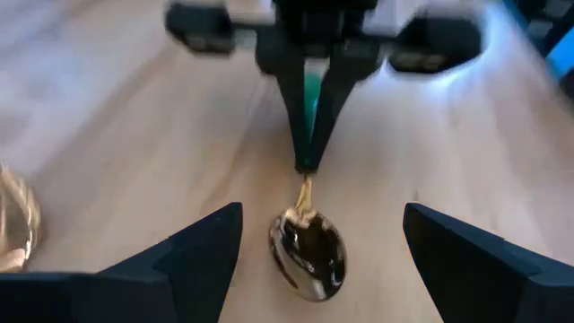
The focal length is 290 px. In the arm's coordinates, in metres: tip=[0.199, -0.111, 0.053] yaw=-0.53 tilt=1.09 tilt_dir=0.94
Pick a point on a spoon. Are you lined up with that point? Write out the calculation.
Spoon: at (306, 241)
Going straight down, the gripper lands at: (295, 257)
Gap right in the image ≈ 0.005 m
Gap up in the image ≈ 0.007 m
Image right, in the arm's axes = (cos(yaw), sin(yaw)) = (cos(-0.53), sin(-0.53)) = (0.863, -0.506)
Image up, in the arm's axes = (-sin(yaw), cos(yaw)) = (0.506, 0.863)
Move = gap right × image right + gap up × image up = 0.005 × (0.863, -0.506) + 0.007 × (0.506, 0.863) = (0.008, 0.004) m
New position = tip + move = (0.199, -0.111) + (0.008, 0.004) = (0.207, -0.107) m
Length of the move = √(0.008² + 0.004²) = 0.009 m
Lined up (within 0.02 m)? 0.009 < 0.02, so yes
